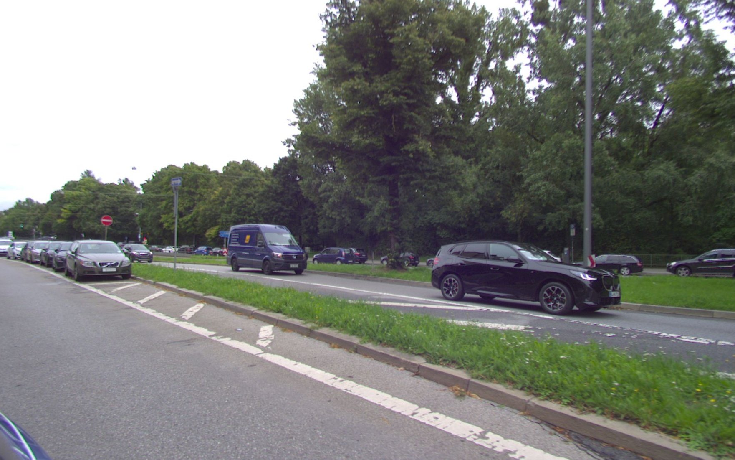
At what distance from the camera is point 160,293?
36.5 feet

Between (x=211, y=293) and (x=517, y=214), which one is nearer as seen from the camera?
(x=211, y=293)

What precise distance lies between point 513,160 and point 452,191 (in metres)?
23.1

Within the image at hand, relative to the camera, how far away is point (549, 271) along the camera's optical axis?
9.48 m

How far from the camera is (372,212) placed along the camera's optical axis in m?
49.0

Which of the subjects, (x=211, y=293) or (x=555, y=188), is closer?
(x=211, y=293)

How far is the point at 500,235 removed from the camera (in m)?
48.9

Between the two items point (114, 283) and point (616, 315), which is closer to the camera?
point (616, 315)

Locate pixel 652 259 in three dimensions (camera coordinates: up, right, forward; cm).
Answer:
(-238, 2357, 3523)

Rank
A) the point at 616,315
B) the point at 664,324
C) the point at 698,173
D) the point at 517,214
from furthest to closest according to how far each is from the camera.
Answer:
the point at 517,214
the point at 698,173
the point at 616,315
the point at 664,324

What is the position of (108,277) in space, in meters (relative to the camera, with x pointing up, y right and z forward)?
(-1.82, -10.25, 16.14)

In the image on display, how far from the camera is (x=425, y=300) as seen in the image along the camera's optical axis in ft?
36.3

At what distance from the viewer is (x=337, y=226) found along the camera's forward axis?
53594 millimetres

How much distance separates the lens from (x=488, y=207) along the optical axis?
4745 centimetres

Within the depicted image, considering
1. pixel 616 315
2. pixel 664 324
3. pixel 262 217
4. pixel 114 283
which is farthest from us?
pixel 262 217

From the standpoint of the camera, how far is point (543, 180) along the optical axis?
35.0 metres

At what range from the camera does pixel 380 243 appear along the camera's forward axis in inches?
2054

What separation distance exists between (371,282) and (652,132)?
34.2m

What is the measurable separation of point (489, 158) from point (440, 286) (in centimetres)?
3450

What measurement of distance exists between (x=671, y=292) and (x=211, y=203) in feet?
248

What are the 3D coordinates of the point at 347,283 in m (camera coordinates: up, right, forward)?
(-2.04, -0.80, 16.27)

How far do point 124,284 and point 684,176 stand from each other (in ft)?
131

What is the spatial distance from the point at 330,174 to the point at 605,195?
104ft
